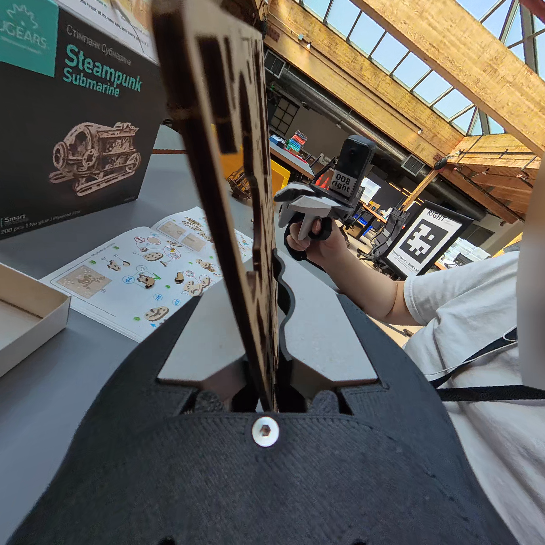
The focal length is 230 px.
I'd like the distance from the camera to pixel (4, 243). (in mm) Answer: 190 millimeters.
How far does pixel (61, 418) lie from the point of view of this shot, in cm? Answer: 13.0 centimeters.
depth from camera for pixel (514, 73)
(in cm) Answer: 329.0 centimeters.
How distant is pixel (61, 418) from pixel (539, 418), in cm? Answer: 41.7 centimeters.
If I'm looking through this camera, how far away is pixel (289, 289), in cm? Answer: 9.9 centimeters.
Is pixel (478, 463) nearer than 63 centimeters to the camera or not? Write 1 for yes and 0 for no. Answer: 1
